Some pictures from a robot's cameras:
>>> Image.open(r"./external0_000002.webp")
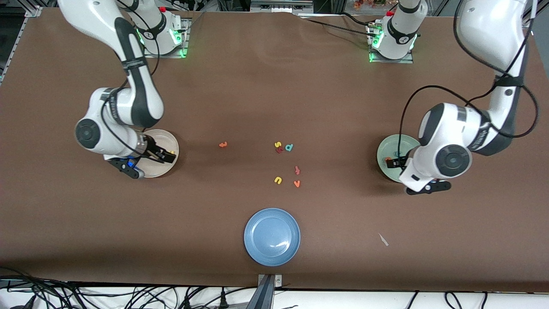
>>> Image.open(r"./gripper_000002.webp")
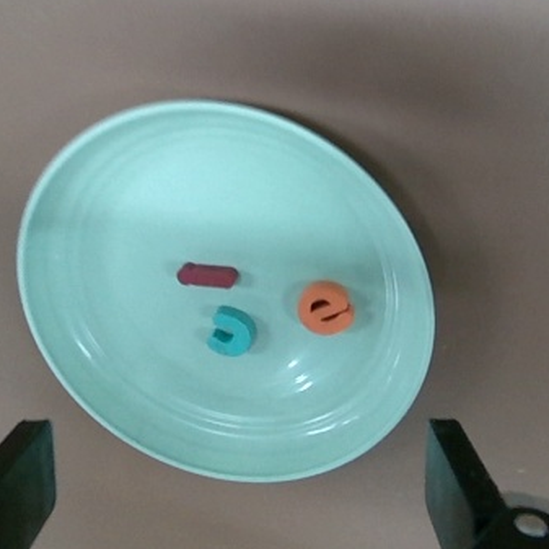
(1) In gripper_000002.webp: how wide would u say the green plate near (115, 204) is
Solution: 19.5 centimeters.
